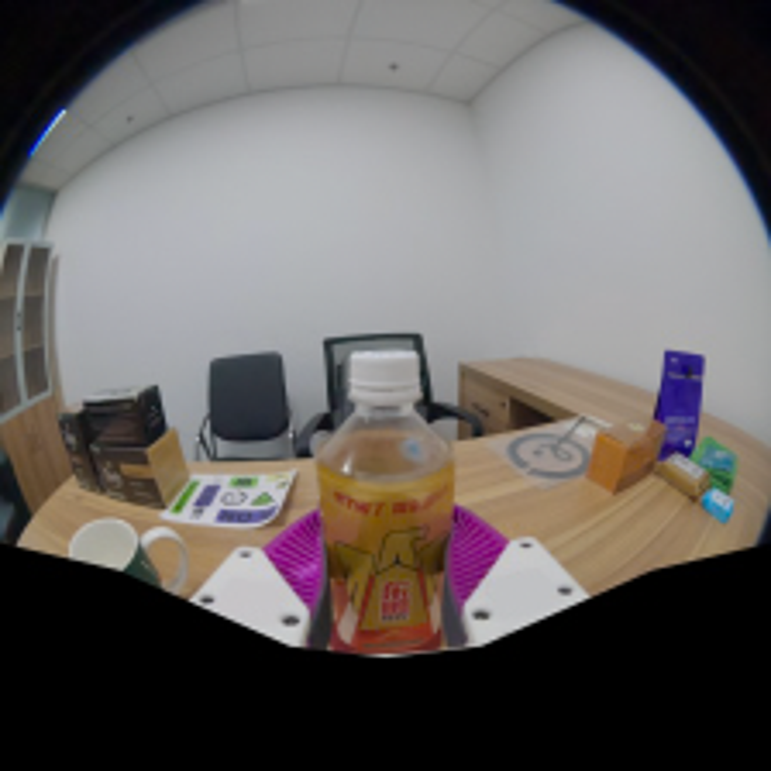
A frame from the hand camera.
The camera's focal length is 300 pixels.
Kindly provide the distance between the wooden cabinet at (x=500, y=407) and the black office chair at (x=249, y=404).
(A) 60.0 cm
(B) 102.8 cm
B

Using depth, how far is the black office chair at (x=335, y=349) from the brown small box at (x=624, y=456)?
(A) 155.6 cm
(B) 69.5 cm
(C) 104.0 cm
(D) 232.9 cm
C

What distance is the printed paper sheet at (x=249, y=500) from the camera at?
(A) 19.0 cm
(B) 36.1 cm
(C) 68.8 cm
B

